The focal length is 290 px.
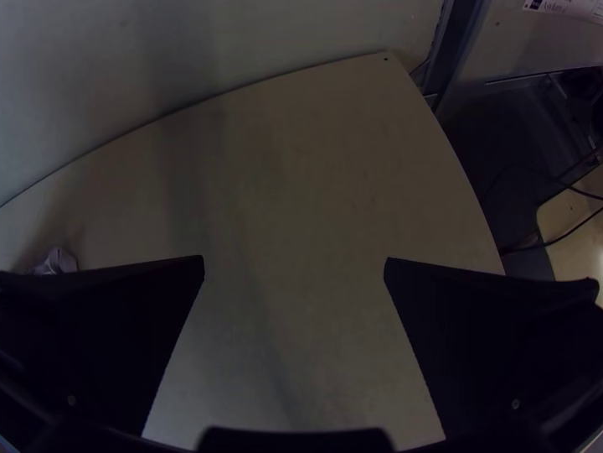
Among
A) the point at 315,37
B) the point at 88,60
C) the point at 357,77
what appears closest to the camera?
the point at 88,60

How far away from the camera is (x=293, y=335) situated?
32.7cm

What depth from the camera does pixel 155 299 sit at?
74 millimetres

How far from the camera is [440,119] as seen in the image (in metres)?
0.71

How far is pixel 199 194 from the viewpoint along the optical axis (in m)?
0.38

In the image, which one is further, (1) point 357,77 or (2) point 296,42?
(1) point 357,77

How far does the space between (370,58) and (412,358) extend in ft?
1.49

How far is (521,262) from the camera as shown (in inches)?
21.14

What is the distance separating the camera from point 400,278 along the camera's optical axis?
98 millimetres

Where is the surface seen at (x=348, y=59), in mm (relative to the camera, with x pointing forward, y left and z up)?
(415, -81, 274)

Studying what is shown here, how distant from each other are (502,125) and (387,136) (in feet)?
4.66

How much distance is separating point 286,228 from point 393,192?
0.14 metres

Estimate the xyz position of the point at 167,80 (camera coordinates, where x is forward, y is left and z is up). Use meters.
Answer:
(0.367, 0.208, 0.220)

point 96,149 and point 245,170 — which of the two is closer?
point 245,170

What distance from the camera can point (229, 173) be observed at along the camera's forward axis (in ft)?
1.26

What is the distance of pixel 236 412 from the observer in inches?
12.04

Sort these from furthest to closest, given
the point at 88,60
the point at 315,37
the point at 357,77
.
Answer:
1. the point at 357,77
2. the point at 315,37
3. the point at 88,60

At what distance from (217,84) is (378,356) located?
17.96 inches

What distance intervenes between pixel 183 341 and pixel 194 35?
41.0 cm

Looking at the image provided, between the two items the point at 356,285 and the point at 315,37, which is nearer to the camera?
the point at 356,285

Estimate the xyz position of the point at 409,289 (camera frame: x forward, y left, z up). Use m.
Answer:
(0.092, -0.036, -0.022)

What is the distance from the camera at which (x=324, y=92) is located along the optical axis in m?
0.40

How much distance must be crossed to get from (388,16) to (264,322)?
1.581 feet
